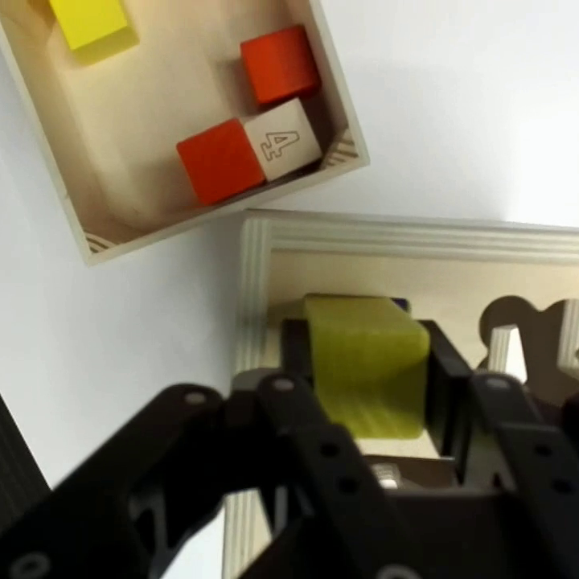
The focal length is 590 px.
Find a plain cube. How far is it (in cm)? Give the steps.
Pixel: (215, 151)
Edges: (207, 130), (234, 195)
Apparent span = √((234 − 207)² + (195 − 130)²) = 70 px
Actual span ≈ 2.9 cm
Depth = focal length × actual span / apparent span = 590 × 2.9 / 70 = 24.4 cm
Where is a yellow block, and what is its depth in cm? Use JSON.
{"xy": [94, 25], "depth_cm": 26.7}
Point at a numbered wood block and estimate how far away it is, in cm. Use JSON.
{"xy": [280, 133], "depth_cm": 27.3}
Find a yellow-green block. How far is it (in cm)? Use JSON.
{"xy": [369, 342], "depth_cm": 15.7}
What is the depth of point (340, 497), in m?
0.086
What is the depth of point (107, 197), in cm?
31.2
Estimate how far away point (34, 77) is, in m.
0.264
